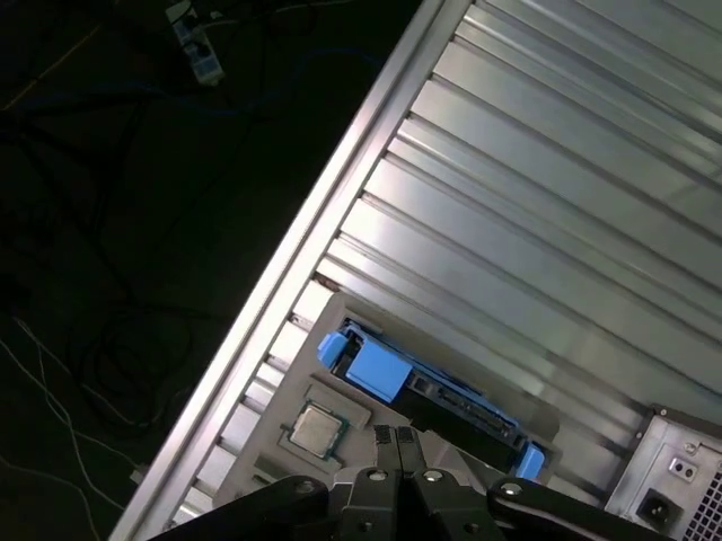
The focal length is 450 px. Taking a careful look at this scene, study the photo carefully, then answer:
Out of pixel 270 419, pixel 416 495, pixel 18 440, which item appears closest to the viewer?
pixel 416 495

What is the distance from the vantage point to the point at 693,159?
384 mm

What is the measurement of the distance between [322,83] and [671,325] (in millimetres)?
1092

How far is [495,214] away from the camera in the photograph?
0.38 m

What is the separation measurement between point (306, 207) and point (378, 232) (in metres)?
0.07

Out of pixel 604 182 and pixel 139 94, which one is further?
pixel 139 94

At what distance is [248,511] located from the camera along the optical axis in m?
0.10

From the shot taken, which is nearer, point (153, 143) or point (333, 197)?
point (333, 197)

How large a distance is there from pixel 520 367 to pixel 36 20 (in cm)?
154.4

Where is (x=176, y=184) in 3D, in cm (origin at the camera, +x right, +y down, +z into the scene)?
(-50.3, -25.2, 121.2)

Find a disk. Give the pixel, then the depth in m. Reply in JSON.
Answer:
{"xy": [378, 373], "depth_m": 0.215}

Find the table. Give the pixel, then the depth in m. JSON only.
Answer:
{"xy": [542, 192], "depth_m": 0.382}

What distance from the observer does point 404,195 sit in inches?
15.01

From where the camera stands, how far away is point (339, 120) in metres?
1.22

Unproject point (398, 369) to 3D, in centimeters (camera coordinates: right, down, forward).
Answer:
(1.8, 4.5, 21.6)

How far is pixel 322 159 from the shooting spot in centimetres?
121.9

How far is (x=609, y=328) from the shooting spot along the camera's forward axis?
377mm

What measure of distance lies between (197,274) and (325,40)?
2.423 feet

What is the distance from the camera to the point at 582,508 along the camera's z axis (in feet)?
0.33

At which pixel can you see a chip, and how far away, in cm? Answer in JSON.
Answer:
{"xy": [317, 428], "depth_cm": 35.3}
